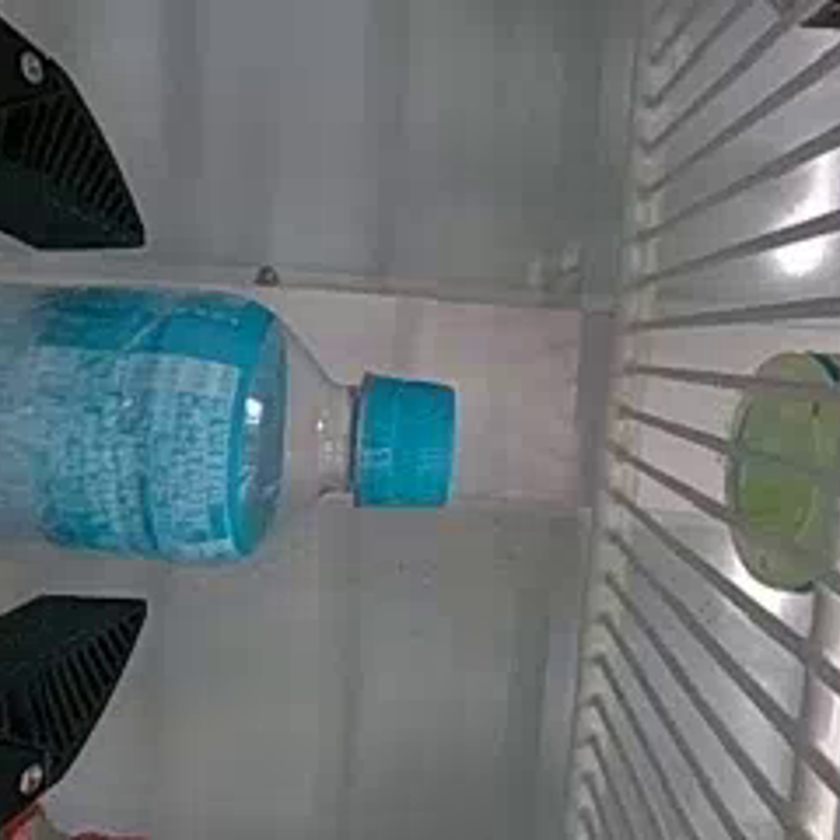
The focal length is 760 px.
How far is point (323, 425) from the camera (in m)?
0.171
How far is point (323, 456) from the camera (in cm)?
17.1
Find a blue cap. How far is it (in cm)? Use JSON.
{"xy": [407, 411], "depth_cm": 17.0}
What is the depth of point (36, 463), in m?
0.152
